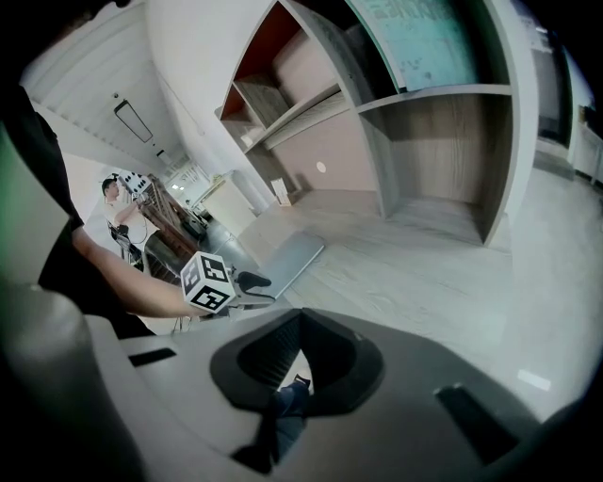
Which of these is closer to the viewer: the spot at pixel [287, 301] or the spot at pixel [202, 178]?
Answer: the spot at pixel [287, 301]
Which of these is closer to the viewer: the spot at pixel [354, 259] or the spot at pixel [193, 141]?
Answer: the spot at pixel [354, 259]
Which of these is closer to the viewer: the spot at pixel [218, 276] or the spot at pixel [332, 116]?
Answer: the spot at pixel [218, 276]
Say how far the spot at pixel [287, 301] is from the spot at pixel [332, 116]. No need to be exact.
Answer: 21 inches
How far off is the spot at pixel [193, 141] from the spot at pixel [218, 276]? No need to be exact.
Answer: 109 inches
